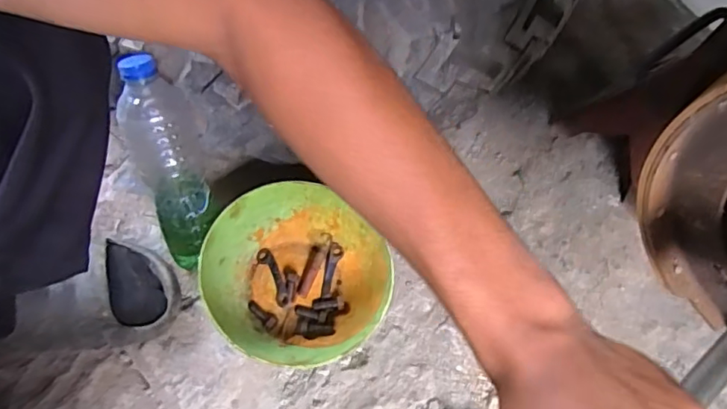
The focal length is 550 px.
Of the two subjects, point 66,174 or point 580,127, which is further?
point 580,127

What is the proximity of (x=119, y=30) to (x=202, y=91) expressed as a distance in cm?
28.2

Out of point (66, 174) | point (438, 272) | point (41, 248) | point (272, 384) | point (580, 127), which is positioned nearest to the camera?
point (438, 272)

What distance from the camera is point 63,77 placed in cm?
25.6

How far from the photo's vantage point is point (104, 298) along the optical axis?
54.5cm

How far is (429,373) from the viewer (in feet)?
1.967

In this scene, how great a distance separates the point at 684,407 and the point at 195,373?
0.460m

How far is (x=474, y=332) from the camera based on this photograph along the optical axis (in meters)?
0.272

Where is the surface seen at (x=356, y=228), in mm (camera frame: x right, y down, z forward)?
(-8, 27, 629)

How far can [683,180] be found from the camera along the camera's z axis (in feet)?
1.054

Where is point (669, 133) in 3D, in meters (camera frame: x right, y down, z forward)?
(0.161, -0.037, 0.291)

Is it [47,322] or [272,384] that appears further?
[272,384]

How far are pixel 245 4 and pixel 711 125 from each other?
0.809 feet

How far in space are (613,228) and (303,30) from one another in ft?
1.726

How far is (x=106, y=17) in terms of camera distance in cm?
24.6

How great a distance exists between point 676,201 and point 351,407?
380 mm

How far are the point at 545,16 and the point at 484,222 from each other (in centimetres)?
40.8

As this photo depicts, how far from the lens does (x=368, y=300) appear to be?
0.613 metres

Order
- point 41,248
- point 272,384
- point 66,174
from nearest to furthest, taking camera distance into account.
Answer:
point 66,174
point 41,248
point 272,384

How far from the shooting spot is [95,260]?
0.553m

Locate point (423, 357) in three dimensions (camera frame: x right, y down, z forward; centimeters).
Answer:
(6.7, 17.0, 61.1)

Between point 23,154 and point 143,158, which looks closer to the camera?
point 23,154

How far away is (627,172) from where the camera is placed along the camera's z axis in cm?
69.7
